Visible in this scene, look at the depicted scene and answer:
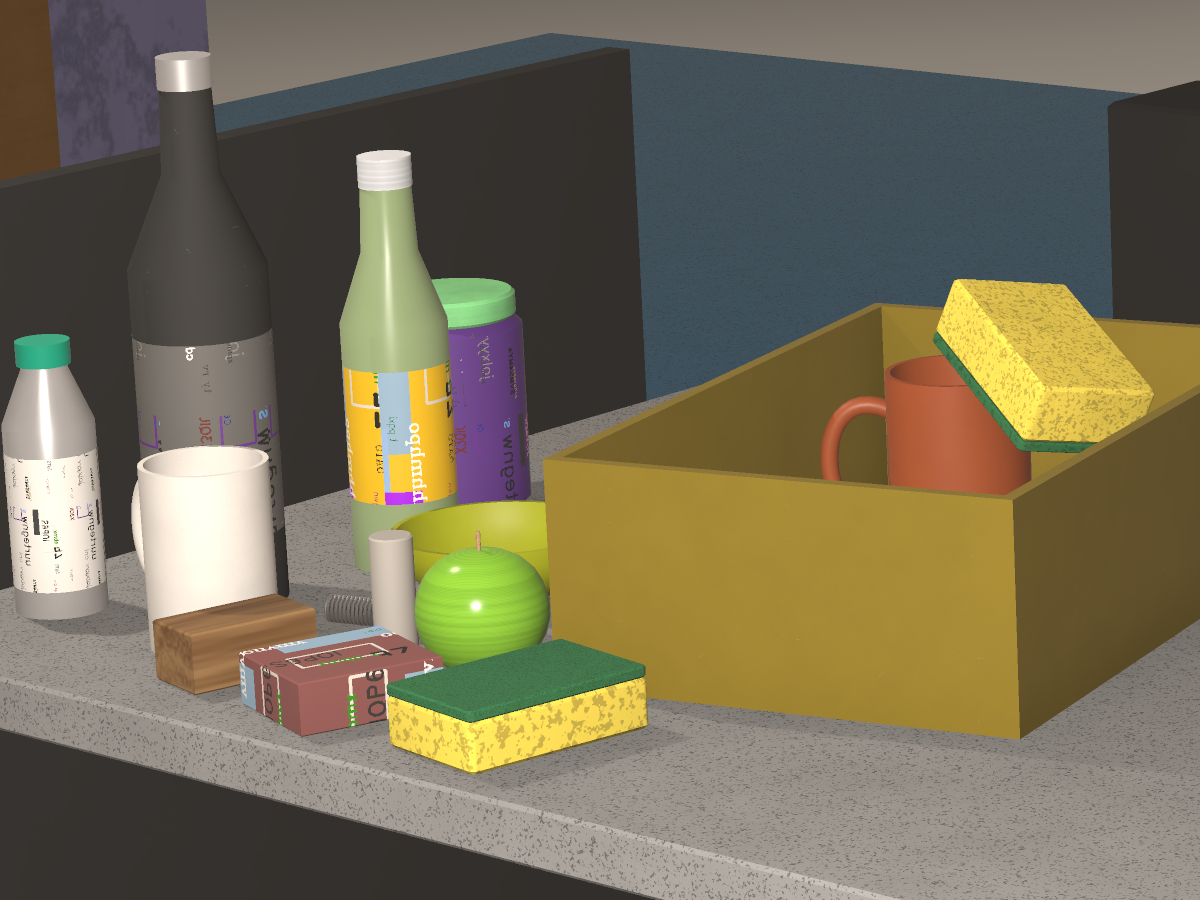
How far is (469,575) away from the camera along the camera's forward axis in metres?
2.590

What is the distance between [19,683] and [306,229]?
68.1cm

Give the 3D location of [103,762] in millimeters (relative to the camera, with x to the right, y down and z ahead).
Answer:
(-313, 197, 3200)

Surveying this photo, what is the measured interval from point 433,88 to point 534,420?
0.247 m

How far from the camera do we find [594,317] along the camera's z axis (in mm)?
3476

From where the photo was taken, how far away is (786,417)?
277.9 cm

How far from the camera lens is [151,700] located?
102.53 inches

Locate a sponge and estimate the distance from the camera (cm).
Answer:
(517,706), 246.0 cm

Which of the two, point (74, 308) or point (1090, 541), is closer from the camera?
point (1090, 541)

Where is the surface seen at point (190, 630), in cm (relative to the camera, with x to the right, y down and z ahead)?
(-21.0, 9.3, 260.9)

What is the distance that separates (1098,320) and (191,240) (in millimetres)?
504

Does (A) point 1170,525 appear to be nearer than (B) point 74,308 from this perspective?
Yes

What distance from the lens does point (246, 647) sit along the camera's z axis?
103.17 inches

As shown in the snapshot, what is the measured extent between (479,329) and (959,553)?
0.522 m

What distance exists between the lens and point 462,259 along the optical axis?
3.375 meters

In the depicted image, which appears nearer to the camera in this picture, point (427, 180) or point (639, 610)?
point (639, 610)

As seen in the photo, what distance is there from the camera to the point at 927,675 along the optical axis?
2482 mm

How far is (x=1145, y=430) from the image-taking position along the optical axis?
2.572 m
